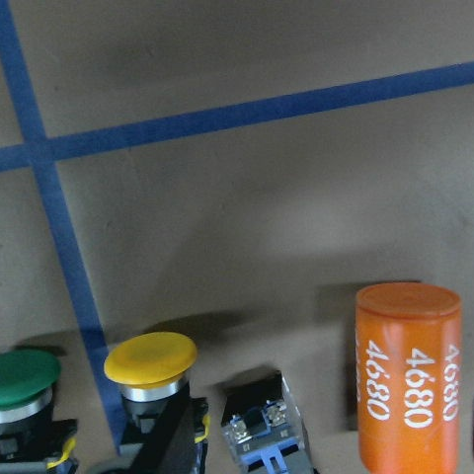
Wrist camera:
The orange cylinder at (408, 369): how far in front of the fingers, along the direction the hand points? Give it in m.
0.027m

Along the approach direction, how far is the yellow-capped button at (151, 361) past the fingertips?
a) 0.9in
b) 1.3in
b) 1.3in

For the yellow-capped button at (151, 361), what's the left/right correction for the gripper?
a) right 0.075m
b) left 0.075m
b) left 0.075m

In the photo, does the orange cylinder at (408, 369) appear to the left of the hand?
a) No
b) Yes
a) No

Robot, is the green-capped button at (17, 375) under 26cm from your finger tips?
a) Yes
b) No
a) Yes

